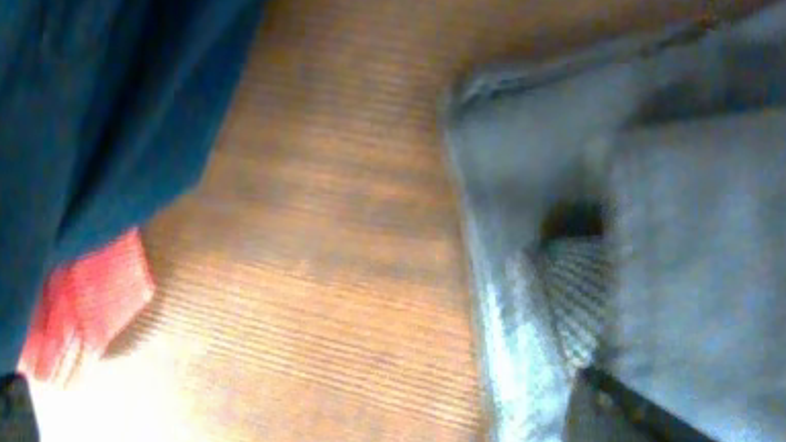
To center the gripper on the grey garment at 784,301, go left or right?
To grasp the grey garment at 784,301, the jaws have to slide right.

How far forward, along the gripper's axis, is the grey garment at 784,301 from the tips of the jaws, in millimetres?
Along the gripper's pointing direction, the grey garment at 784,301 lies ahead of the fingertips by 21 millimetres.

